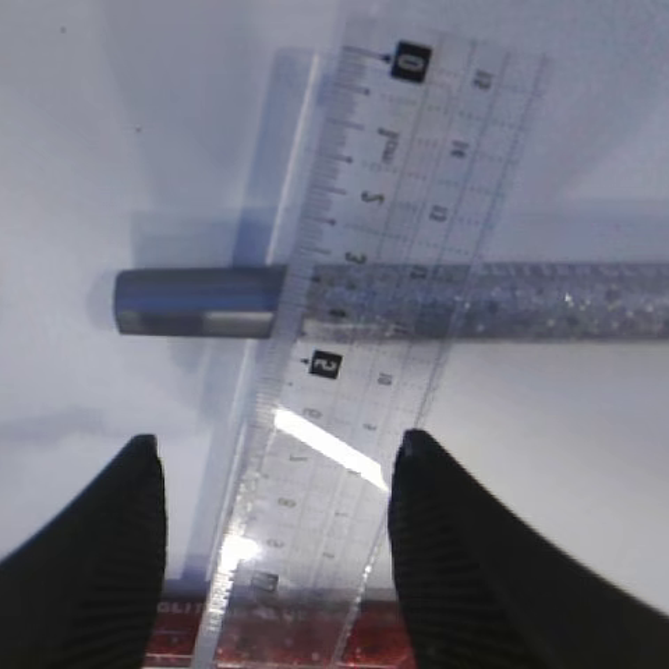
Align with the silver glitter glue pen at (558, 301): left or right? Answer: My answer: right.
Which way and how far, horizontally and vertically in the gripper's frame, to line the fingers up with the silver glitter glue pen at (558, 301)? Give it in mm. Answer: Move the gripper 48mm to the right and 26mm up.
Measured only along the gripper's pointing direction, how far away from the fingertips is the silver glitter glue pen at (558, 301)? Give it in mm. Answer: It's 5mm.
